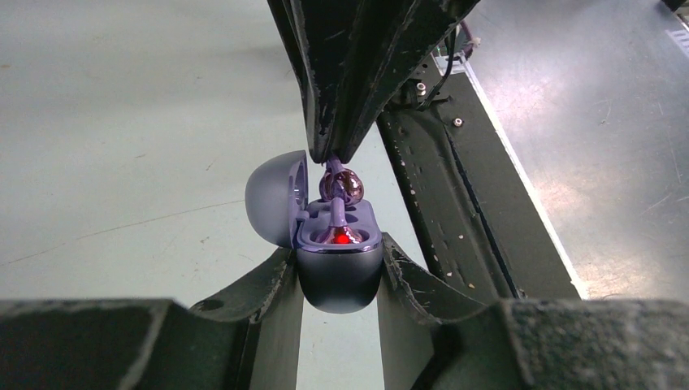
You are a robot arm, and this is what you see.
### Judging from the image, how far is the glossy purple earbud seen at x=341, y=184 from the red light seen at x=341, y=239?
~33 mm

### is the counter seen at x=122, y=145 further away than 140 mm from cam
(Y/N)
Y

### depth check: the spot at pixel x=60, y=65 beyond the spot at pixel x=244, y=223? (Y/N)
Y

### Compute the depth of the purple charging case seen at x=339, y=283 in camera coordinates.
~104 mm

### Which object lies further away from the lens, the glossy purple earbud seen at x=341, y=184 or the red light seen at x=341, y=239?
the glossy purple earbud

